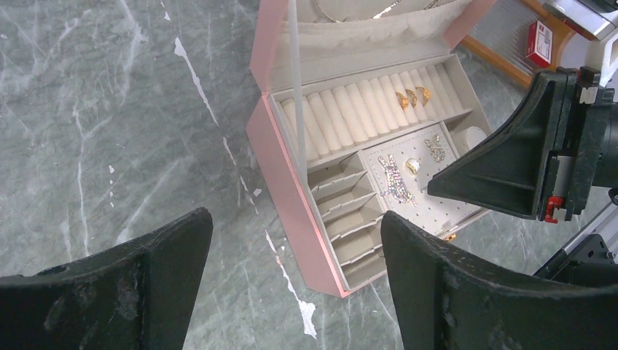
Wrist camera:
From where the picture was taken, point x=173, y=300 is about 0.11 meters away.
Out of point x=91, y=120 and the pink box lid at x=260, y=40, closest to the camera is the pink box lid at x=260, y=40.
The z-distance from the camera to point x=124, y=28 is 0.30 meters.
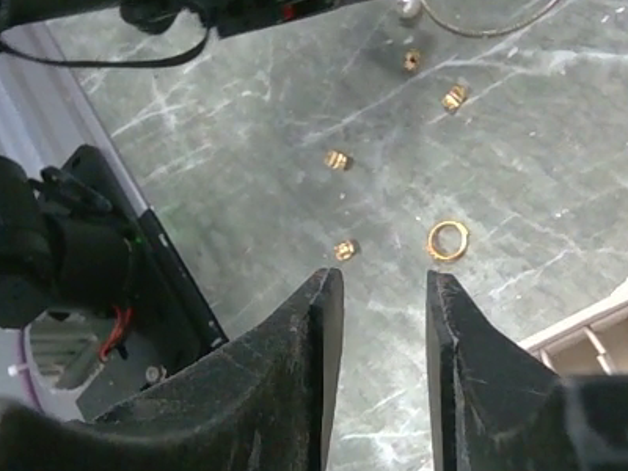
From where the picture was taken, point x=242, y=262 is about 0.45 meters away.
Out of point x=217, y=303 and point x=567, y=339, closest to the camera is point x=567, y=339.
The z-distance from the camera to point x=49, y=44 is 0.59 meters.
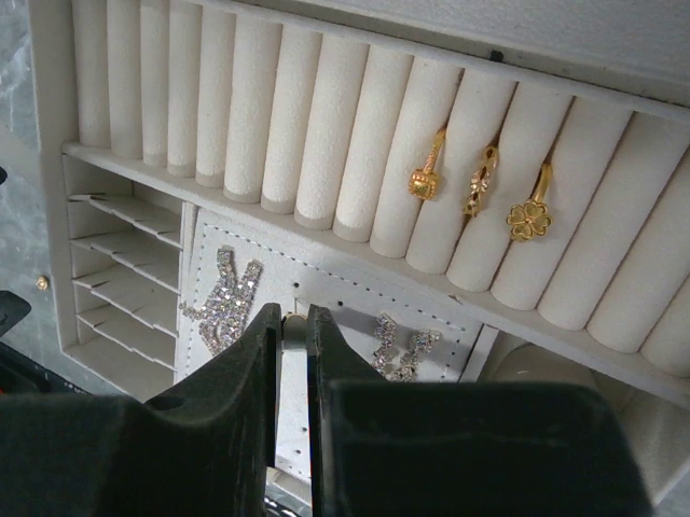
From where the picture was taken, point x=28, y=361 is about 0.41 meters away.
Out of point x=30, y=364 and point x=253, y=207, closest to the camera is point x=253, y=207.
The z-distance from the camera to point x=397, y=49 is 0.12 meters.
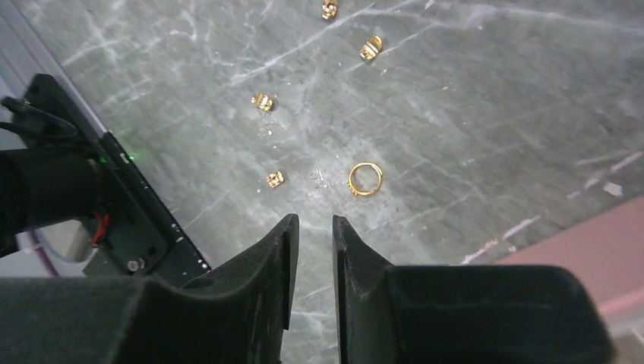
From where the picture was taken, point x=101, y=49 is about 0.28 meters away.
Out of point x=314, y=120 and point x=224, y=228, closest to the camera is point x=314, y=120.
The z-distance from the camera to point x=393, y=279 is 0.03 meters.
